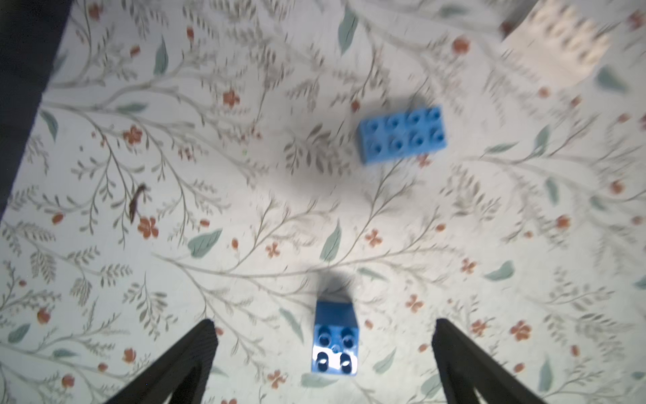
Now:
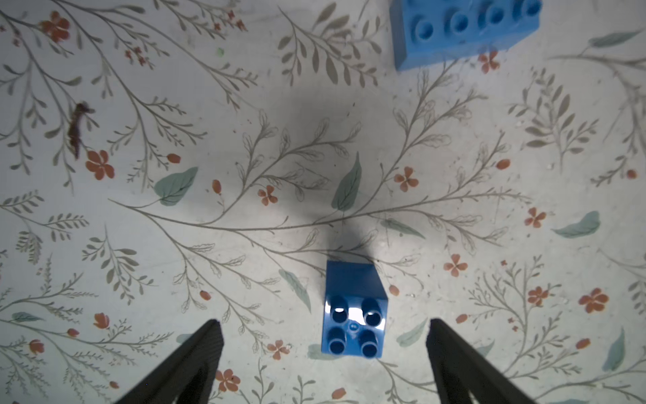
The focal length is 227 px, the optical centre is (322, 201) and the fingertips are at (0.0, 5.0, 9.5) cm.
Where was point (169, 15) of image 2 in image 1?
[211, 129]
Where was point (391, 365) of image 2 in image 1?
[370, 391]
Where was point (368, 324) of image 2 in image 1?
[345, 348]
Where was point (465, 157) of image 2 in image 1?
[414, 223]
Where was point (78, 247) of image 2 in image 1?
[121, 291]
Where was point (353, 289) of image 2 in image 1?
[335, 322]
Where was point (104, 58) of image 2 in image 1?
[163, 155]
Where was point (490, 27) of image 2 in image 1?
[416, 146]
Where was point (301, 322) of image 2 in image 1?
[296, 354]
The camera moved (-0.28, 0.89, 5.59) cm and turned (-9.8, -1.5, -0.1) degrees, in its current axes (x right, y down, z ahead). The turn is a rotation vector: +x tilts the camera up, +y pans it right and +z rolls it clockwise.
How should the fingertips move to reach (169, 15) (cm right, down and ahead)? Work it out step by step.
Match in image 1: (211, 129)
Lens distortion: small
Without the rotation = (211, 129) rotated by (9.8, 1.5, 0.1) degrees = (211, 84)
Disparity in y = 84 − 15 = 69 px
Pixels from centre = 84 − 201 = -117 px
Depth = (focal length × move down − pixels from centre × move ahead) ÷ disparity = (227 × 0.89 − (-117) × 5.59) ÷ 69 = (202.03 − (-654.03)) ÷ 69 = 856.06 ÷ 69 = 12.4 cm
Right of the camera ≈ -8.4 cm
Down from the camera ≈ -9.6 cm
From the fingertips = (right, down, depth) − fingertips = (-8.4, -9.6, 12.4) − (0.0, 5.0, 9.5) = (-8.4, -14.6, 2.9) cm
Would closing now pinch that exact spot? no
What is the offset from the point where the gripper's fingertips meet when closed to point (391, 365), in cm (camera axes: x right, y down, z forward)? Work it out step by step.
Match in image 1: (370, 391)
Lens distortion: small, but non-square pixels can throw off triangulation
Estimated depth ≈ 16.0 cm
Right of the camera ≈ 4.9 cm
Down from the camera ≈ 10.8 cm
From the fingertips = (right, down, depth) − fingertips = (4.9, 10.8, 16.0) − (0.0, 5.0, 9.5) = (4.9, 5.8, 6.5) cm
Would closing now pinch that exact spot? no
